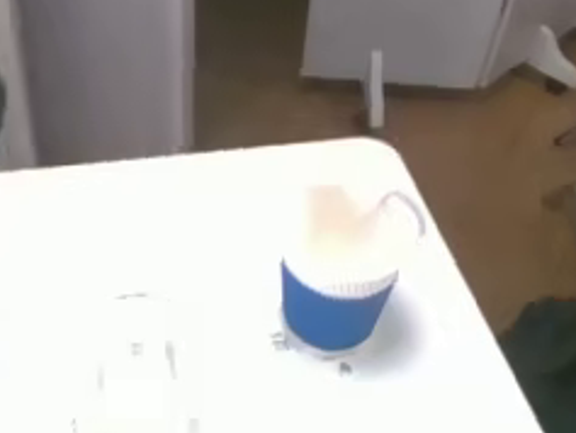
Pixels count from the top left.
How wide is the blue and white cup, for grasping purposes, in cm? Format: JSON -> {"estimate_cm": 6}
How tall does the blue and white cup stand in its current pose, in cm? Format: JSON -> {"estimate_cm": 9}
